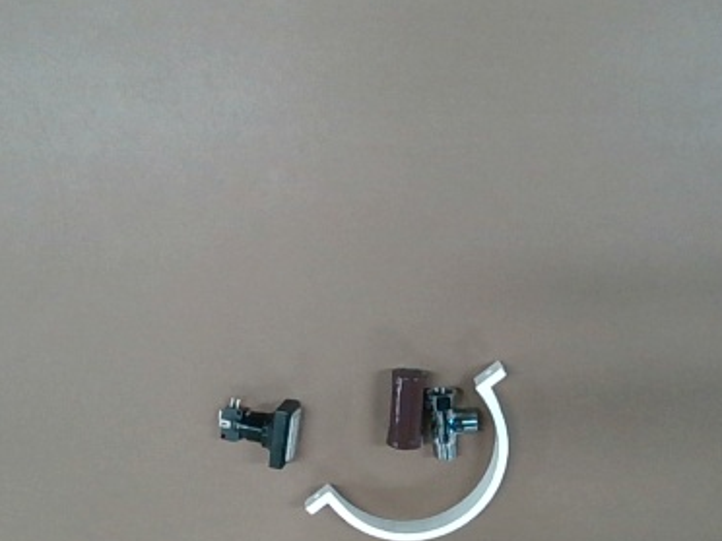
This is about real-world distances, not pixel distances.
[request] Distance of point (589, 481) relative to point (651, 74)? Roughly is fine.
[reply] 325 mm.
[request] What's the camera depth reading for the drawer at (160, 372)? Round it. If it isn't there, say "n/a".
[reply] n/a
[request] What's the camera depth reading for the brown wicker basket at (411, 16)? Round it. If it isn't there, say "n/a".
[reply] n/a
